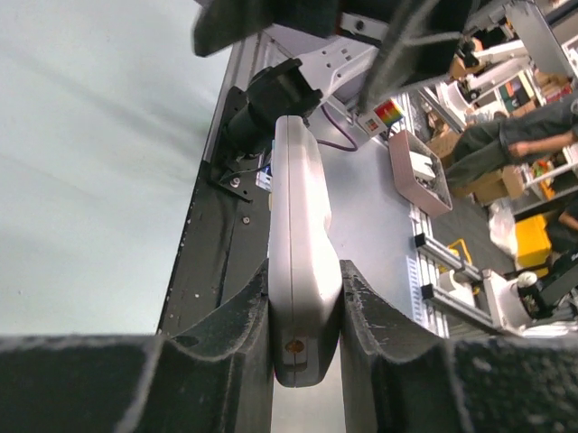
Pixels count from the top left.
[request] What distance separates the spot at (x=515, y=64) from the camera? Reply in plain English.
[reply] I'd say 1.242 m.
[request] Depth order question: does the spot at (x=347, y=351) come after the spot at (x=31, y=131) going away from the camera? Return a boolean.
[reply] False
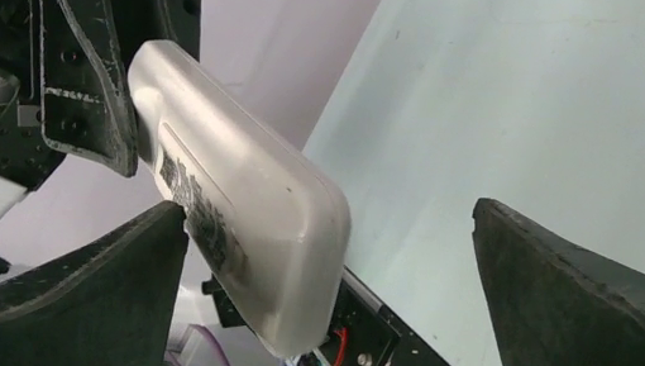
[request] What distance separates the spot at (x=258, y=191) from the camera? Reply in plain English.
[reply] I'd say 0.124 m.
[request] Depth order question: does the spot at (x=30, y=241) come after the spot at (x=39, y=365) going away from the camera? Return a boolean.
[reply] True
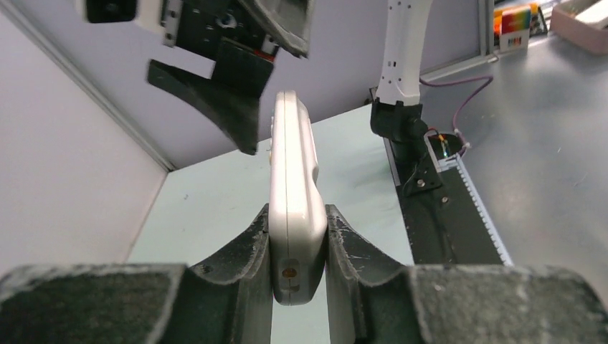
[request] What distance separates the spot at (x=239, y=261) from the camera? Reply in plain English.
[reply] I'd say 0.083 m.
[request] Depth order question: does the spot at (x=35, y=48) come after the spot at (x=264, y=302) going away from the camera? Return a boolean.
[reply] True
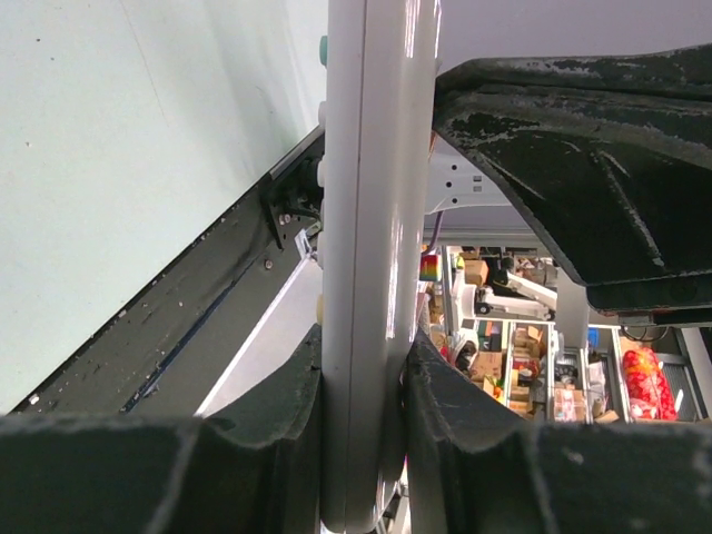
[request] What distance separates the spot at (x=37, y=23) from the camera? Reply in plain English.
[reply] I'd say 0.281 m.
[request] Depth order question: does the spot at (x=305, y=148) come after the spot at (x=41, y=411) going away from the camera? Return a boolean.
[reply] True
